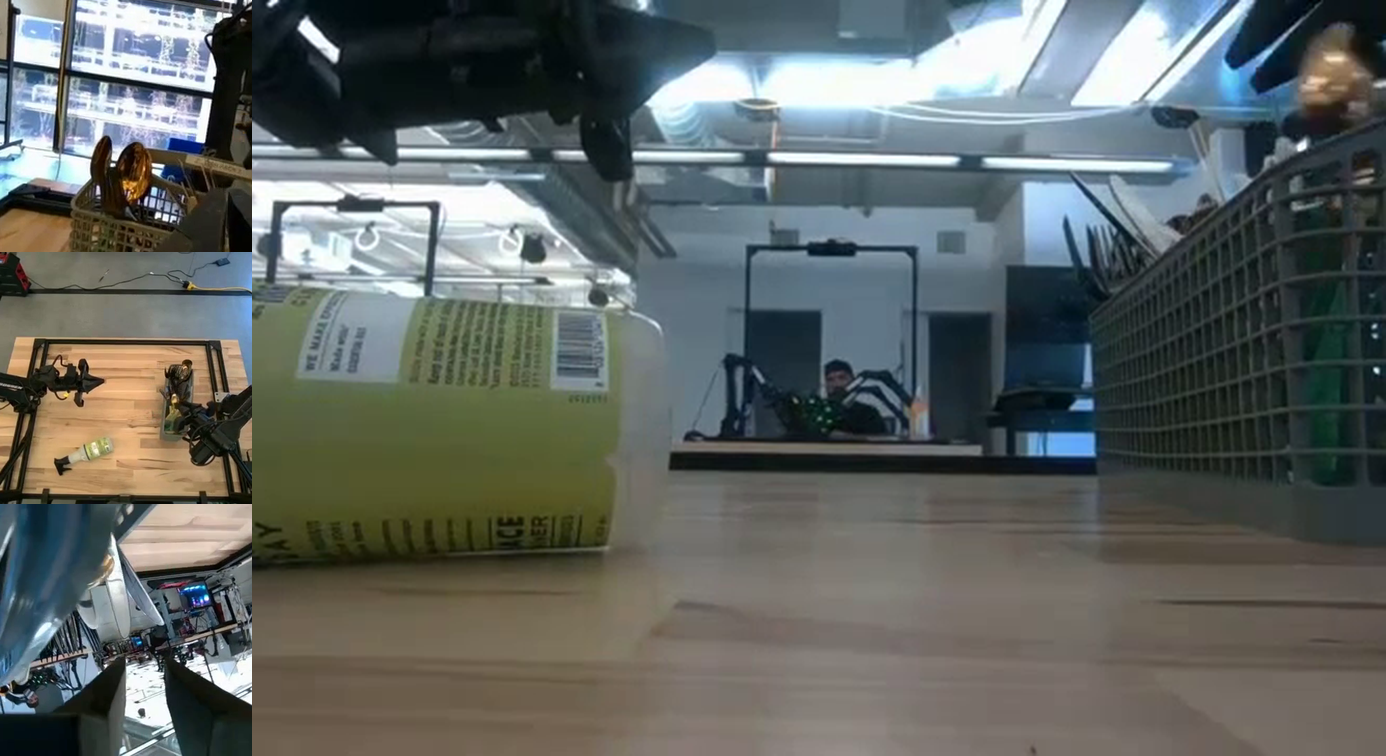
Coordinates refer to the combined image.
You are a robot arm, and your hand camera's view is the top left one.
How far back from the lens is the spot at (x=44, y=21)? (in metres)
3.13 m
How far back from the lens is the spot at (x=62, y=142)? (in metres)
3.36 m
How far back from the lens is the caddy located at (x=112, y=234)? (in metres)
0.41 m
